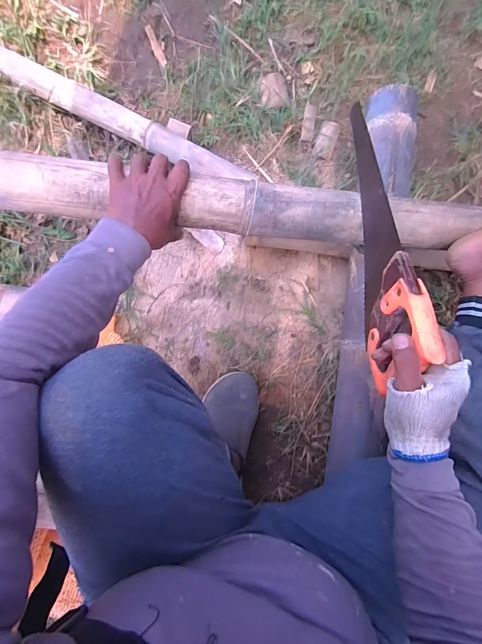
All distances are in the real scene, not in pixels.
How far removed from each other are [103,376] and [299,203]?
0.372 m

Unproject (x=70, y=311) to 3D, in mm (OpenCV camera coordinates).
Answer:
(-166, -10, 311)

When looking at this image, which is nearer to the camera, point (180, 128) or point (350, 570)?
point (350, 570)

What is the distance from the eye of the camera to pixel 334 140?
2.632ft

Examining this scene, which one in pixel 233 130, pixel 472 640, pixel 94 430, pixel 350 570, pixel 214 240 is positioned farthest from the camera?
pixel 233 130

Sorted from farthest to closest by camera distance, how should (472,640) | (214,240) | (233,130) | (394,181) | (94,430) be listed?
(233,130) > (214,240) > (394,181) > (472,640) > (94,430)

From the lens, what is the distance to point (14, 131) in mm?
726

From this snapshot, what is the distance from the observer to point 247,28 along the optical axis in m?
0.850

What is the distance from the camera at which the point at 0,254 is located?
0.680 meters

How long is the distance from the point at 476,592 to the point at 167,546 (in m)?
0.284

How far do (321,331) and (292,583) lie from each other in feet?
1.464

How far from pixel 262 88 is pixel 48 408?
2.941ft

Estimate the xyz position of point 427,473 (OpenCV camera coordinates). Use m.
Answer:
(0.190, 0.154, 0.324)

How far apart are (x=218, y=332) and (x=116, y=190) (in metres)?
0.343

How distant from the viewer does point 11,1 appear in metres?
0.758

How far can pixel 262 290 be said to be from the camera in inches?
26.59

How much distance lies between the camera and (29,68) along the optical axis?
2.242 feet

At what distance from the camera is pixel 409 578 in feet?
1.074

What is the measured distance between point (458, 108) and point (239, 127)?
56.9cm

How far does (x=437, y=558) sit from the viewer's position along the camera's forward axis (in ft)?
1.013

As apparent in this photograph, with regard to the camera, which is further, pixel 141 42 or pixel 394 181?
pixel 141 42

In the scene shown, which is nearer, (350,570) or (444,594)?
(444,594)

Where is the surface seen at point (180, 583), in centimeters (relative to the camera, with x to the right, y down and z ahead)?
(-4.9, 21.1, 25.7)
